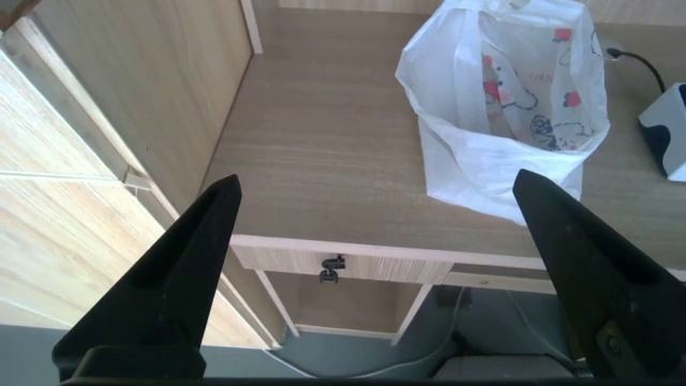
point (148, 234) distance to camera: 38.0 cm
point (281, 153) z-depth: 45.1 cm
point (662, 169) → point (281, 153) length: 46.9 cm
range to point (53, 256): 45.6 cm
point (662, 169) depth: 43.9 cm
